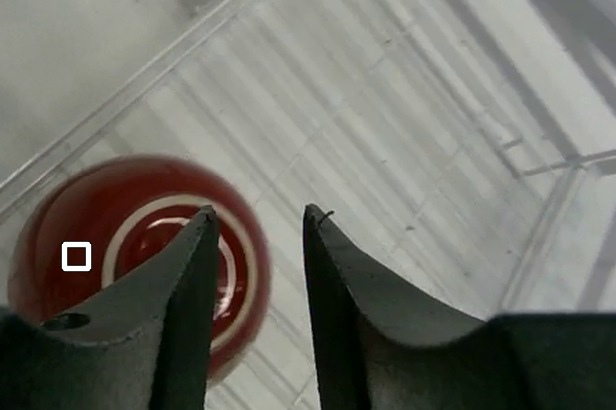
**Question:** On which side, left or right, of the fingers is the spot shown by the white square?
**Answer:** Left

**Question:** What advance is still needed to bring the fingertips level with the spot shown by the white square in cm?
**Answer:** 1.0 centimeters

